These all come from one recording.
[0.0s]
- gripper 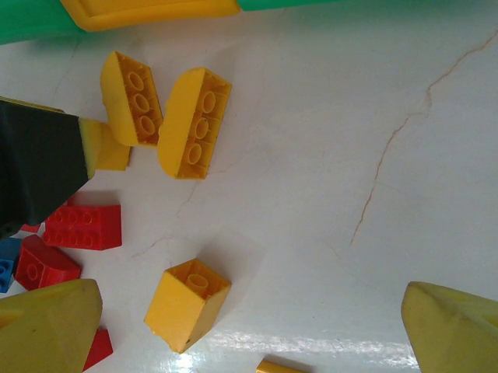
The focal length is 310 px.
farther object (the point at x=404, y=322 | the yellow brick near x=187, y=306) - the yellow brick near x=187, y=306
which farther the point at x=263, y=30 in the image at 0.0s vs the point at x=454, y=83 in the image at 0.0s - the point at x=263, y=30 in the image at 0.0s
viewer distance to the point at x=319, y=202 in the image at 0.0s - 0.17 meters
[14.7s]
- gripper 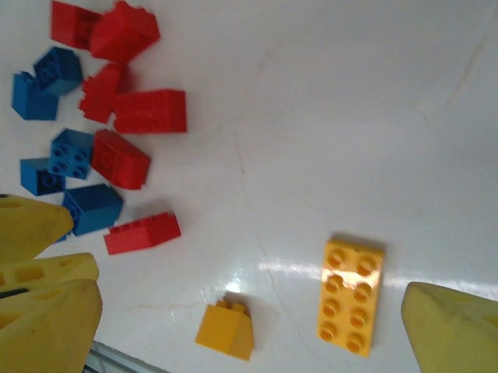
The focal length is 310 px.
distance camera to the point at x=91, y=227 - 0.28 meters
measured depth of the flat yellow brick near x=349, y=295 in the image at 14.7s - 0.17 meters
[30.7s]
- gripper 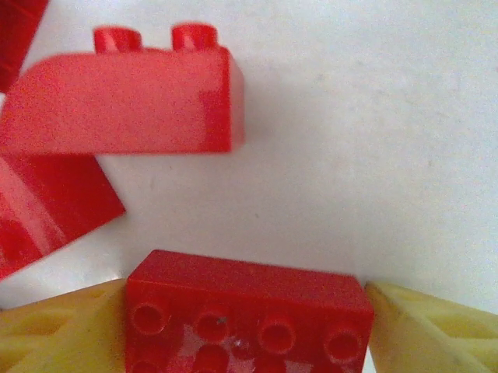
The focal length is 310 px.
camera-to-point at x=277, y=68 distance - 0.08 meters
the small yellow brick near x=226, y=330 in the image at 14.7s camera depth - 0.22 meters
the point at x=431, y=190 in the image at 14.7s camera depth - 0.15 meters
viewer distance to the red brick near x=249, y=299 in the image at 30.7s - 0.08 meters
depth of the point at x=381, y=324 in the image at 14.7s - 0.18 meters
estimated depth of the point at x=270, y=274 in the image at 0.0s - 0.18 meters
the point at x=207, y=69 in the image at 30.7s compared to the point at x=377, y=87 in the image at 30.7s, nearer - the point at x=207, y=69 in the image at 30.7s
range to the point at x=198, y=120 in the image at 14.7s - 0.23 meters
